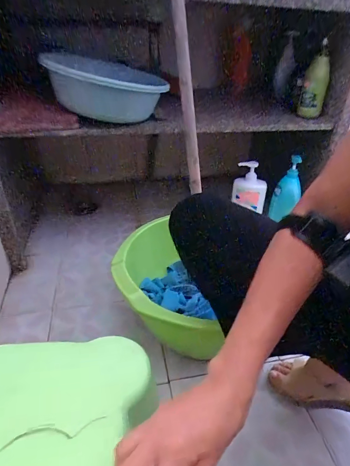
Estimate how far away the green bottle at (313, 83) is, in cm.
86.1
